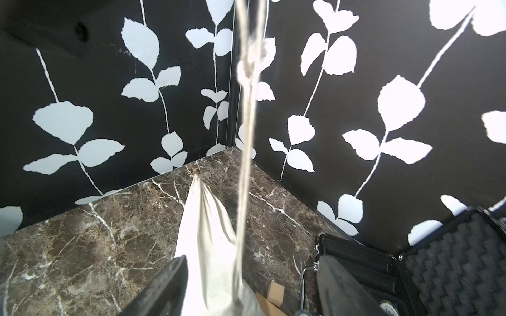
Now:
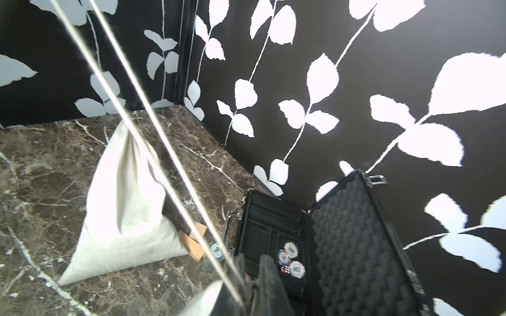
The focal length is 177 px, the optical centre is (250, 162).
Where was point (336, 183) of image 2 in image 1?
[439, 224]
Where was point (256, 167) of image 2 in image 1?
[320, 203]
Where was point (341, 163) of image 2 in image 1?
[444, 197]
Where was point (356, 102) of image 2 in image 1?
[458, 124]
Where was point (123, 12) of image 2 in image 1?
[184, 81]
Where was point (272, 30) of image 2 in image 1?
[327, 63]
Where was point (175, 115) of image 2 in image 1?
[229, 158]
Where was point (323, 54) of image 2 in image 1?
[398, 76]
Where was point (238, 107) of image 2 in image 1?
[293, 142]
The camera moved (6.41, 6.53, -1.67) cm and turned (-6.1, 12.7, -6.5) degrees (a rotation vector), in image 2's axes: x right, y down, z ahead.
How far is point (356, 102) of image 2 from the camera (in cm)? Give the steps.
Match in image 1: (458, 124)
Lens distortion: small
With the camera's turn undone = (458, 124) rotated by (6.1, -12.7, 6.5) degrees = (389, 131)
Disparity in x = 389 − 356 = 33 px
Pixels from centre = 389 − 250 = 139 px
Depth = (focal length × move right − pixels from centre × move ahead) / disparity = (177 × 6.41 − 139 × (-1.67)) / 33 = (1134.57 − (-232.13)) / 33 = 1366.7 / 33 = 41.4 cm
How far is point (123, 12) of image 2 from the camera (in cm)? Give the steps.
Match in image 1: (184, 81)
Lens distortion: small, but non-square pixels can throw off triangulation
Estimated depth ≈ 49.6 cm
